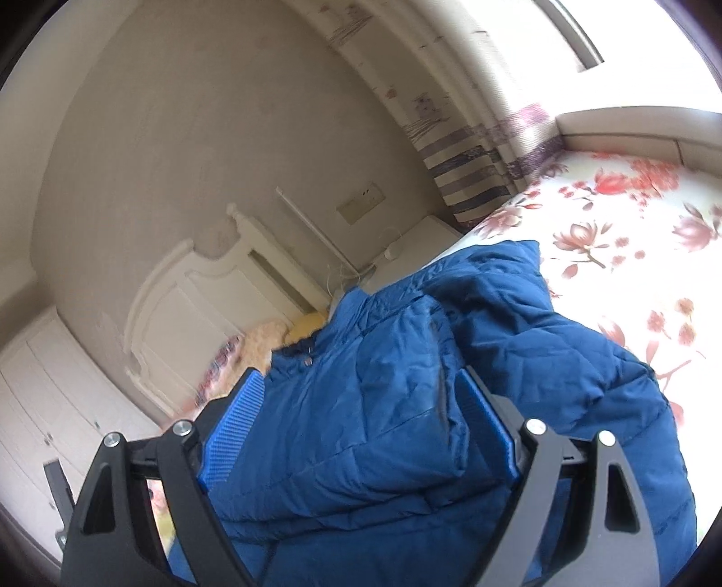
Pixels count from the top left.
Q1. Tell me the distance between the camera and the point at [169, 129].
A1. 866 mm

Q2. Work out how far the point at [434, 129] is from the camera's viewpoint.
A2. 631 mm

Q3. How far would I have to move to get from the point at [370, 384] to the point at [459, 468] in a straight line?
A3. 78 mm

Q4. distance camera the point at [385, 335]
A4. 205 mm

Q5. What's the distance to the point at [417, 490] from the camera position?
A5. 116 mm

Q6. I want the one farther from the camera, the point at [370, 384] or the point at [459, 468].
A6. the point at [370, 384]

Q7. Tell me the distance between the camera and the point at [318, 293].
A7. 1144 mm

